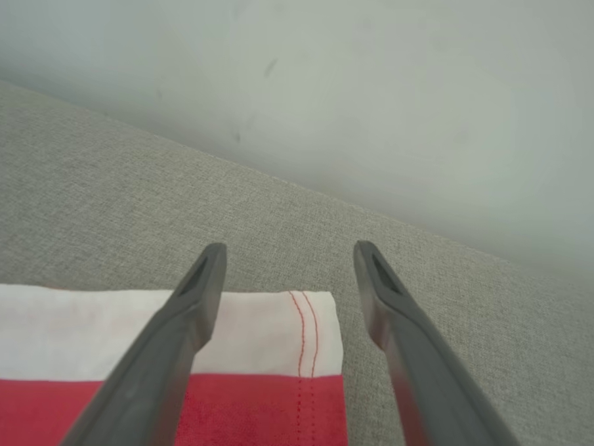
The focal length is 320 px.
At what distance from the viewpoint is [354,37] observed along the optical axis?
0.817 ft

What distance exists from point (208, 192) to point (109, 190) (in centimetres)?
5.1

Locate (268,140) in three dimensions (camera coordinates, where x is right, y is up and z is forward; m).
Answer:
(-0.029, 0.086, 0.343)

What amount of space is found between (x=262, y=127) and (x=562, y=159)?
0.267 meters

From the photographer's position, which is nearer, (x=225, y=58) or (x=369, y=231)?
(x=369, y=231)

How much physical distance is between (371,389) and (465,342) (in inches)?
2.06

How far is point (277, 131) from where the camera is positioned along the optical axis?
330 mm

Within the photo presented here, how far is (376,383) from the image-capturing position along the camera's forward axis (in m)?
0.125

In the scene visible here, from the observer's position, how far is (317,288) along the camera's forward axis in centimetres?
15.0

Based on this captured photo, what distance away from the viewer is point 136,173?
0.182 m

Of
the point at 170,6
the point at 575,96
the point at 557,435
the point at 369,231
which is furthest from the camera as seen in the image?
the point at 170,6

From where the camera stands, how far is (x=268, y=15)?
0.847 ft

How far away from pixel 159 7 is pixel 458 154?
287 mm

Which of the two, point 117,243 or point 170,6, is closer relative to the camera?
point 117,243

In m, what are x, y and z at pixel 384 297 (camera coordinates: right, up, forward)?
(0.023, -0.019, 0.083)

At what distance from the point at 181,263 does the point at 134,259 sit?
20 mm

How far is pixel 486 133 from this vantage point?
0.874 ft

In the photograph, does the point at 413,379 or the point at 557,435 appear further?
the point at 557,435

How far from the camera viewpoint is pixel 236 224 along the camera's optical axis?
16.8 centimetres

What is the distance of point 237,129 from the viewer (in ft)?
1.129

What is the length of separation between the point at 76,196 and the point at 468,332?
0.670ft

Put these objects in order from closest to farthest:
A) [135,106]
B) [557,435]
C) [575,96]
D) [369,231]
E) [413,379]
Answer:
[413,379]
[557,435]
[369,231]
[575,96]
[135,106]

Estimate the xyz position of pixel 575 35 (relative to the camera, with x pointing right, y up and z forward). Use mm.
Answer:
(181, 122, 204)
